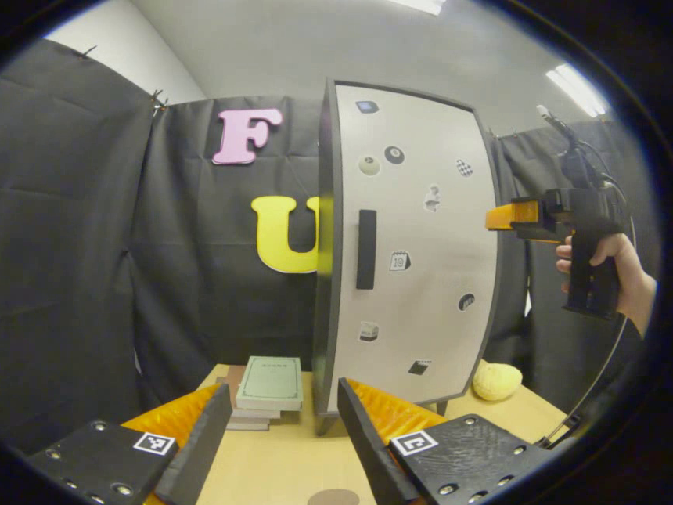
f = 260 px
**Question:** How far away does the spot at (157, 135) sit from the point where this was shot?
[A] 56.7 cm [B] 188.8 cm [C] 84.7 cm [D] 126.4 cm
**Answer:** C

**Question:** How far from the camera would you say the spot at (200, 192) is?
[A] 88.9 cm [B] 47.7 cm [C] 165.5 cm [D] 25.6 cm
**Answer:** A

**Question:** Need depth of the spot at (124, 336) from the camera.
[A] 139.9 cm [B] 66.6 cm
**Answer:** B

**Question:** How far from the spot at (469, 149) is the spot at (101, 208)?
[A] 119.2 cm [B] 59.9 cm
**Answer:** A

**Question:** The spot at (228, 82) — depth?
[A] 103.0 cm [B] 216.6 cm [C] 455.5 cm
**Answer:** B

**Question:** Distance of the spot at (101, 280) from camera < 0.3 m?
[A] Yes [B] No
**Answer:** B

